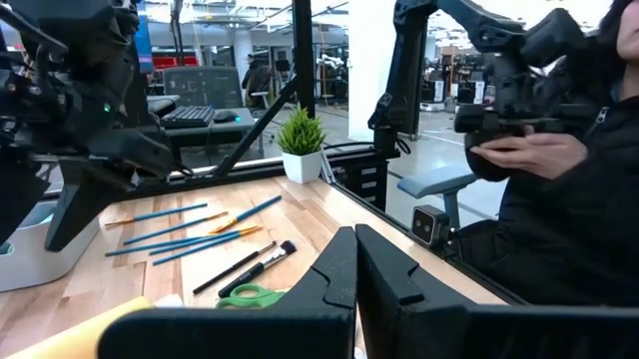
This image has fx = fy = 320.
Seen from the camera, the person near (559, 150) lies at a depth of 408 mm.
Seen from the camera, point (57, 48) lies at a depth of 249 mm.
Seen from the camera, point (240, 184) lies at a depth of 742 mm.
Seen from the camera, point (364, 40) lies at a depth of 3230 mm.
